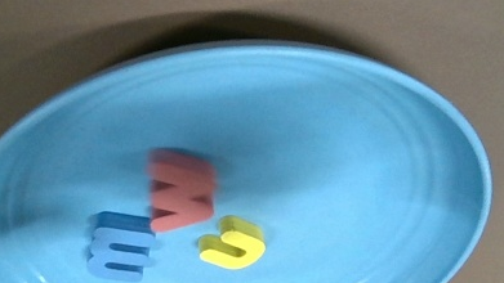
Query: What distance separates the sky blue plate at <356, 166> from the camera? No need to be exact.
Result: around 19 cm
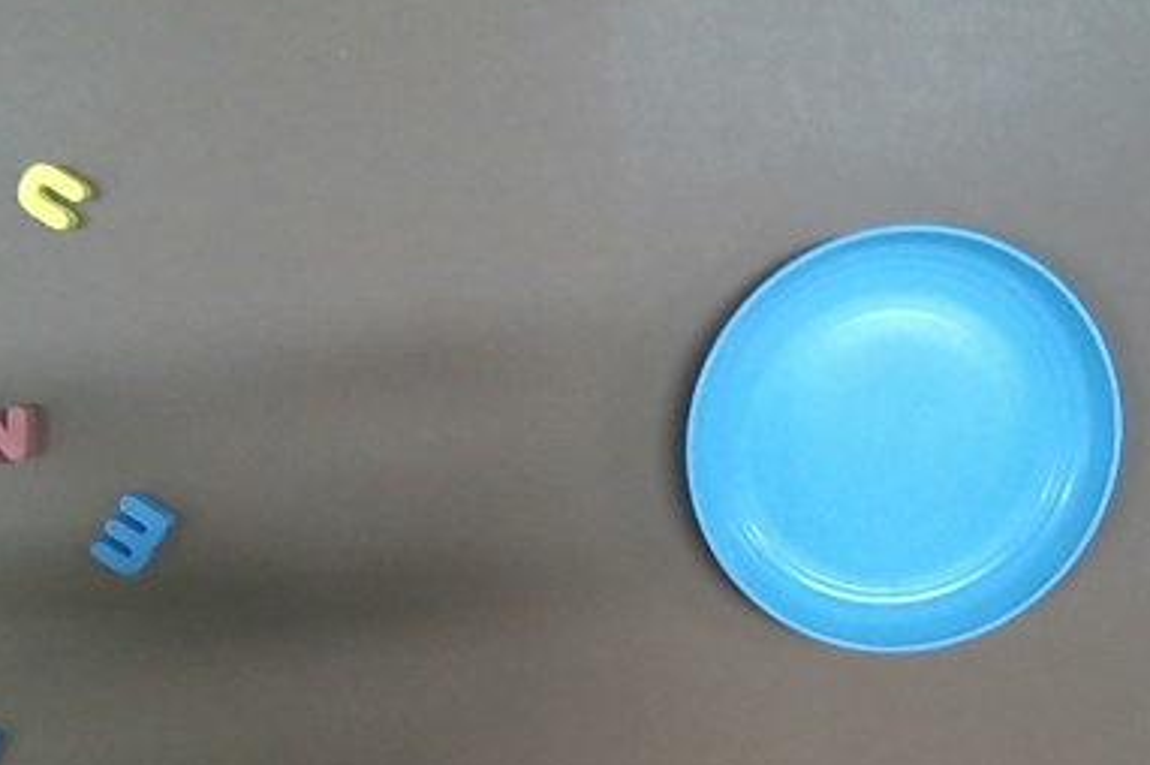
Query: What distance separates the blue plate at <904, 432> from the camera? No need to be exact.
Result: around 54 cm
